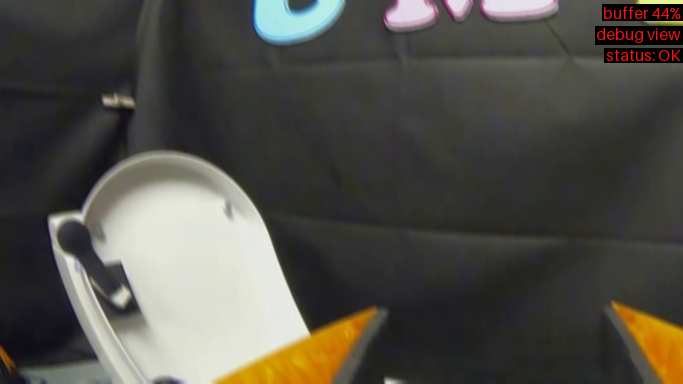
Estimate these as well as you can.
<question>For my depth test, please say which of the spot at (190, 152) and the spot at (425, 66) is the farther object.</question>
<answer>The spot at (190, 152).</answer>
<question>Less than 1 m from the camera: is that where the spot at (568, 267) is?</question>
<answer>Yep.</answer>
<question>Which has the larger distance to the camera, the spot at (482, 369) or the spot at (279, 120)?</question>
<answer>The spot at (279, 120).</answer>
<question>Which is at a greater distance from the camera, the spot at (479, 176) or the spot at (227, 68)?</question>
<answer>The spot at (227, 68).</answer>
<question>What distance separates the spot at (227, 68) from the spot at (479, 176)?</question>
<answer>0.753 m.</answer>
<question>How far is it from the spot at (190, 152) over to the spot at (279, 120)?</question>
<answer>0.390 m.</answer>
